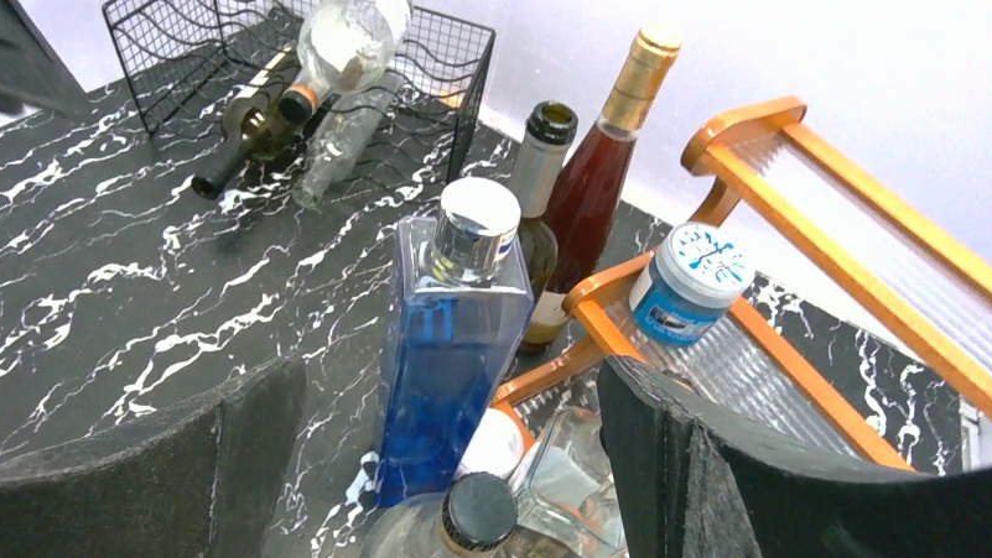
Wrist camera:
Question: In a camera coordinate system whose z axis points into the scene, would the blue bottle at (463, 300) sit at a higher z than the dark wine bottle at (583, 198)?
Answer: No

Question: If the gripper's lateral error is its position minus the dark wine bottle at (583, 198)'s, with leftward positive in the camera view, is that error negative or positive?
Answer: Positive

Question: Would the blue bottle at (463, 300) need a longer hook than the dark wine bottle at (583, 198) to pull it in to the camera?
Answer: No

Question: If you index the photo as a matrix with rows counted from the top, does the dark wine bottle at (583, 198) sit in an earlier row than the blue bottle at (463, 300)?
Answer: Yes

